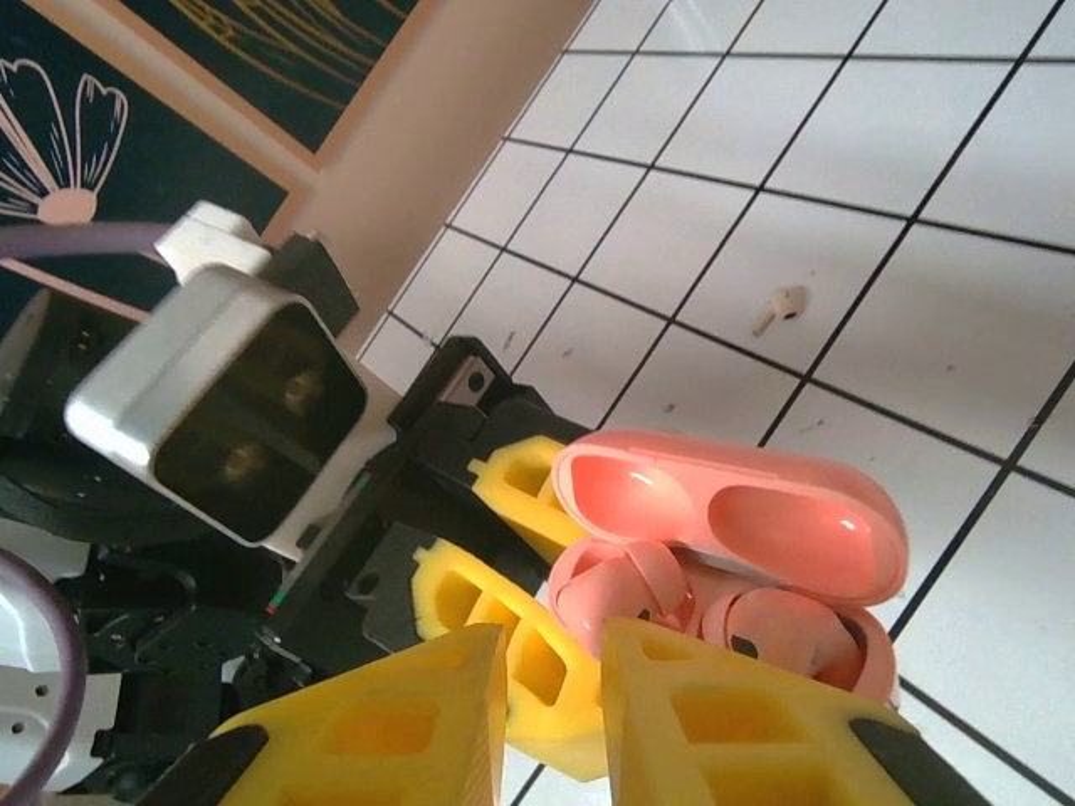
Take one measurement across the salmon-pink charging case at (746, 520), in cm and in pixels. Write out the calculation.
Real span ≈ 5.2 cm
Edges: (592, 435), (887, 598)
Span in pixels = √((887 - 592)² + (598 - 435)²) = 337 px
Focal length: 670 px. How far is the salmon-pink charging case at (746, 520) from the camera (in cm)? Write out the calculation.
Depth = focal length × real span / span in pixels = 670 × 5.2 / 337 = 10.3 cm
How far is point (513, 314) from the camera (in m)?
0.520
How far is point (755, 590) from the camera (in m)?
0.105
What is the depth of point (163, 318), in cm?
11.9
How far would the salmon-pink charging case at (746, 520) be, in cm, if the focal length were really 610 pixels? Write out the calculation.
Depth = focal length × real span / span in pixels = 610 × 5.2 / 337 = 9.4 cm
